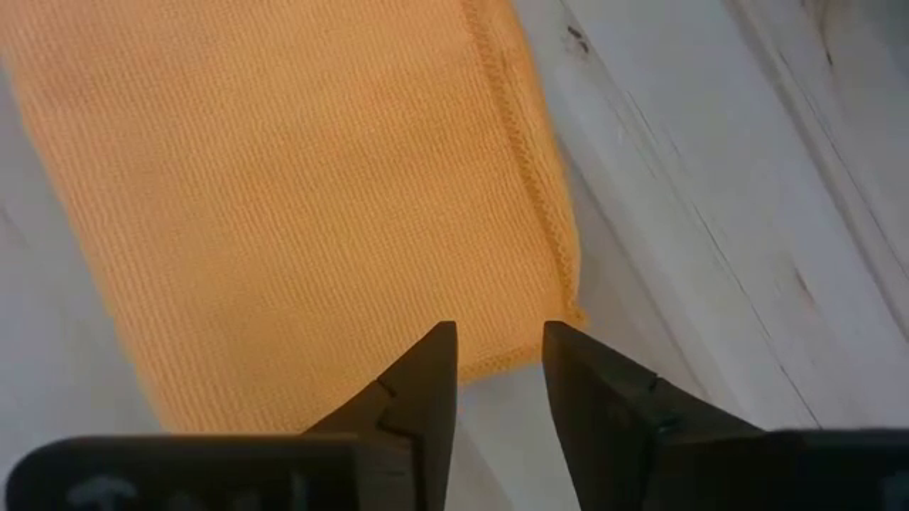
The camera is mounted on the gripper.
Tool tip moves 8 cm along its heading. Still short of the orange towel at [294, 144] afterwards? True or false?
false
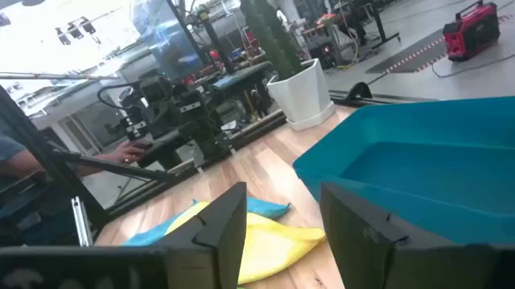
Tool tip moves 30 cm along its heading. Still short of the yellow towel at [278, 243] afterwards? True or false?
false
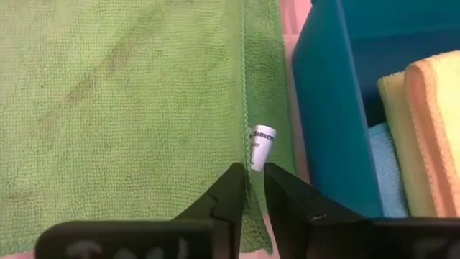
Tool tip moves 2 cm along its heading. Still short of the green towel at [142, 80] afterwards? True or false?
true
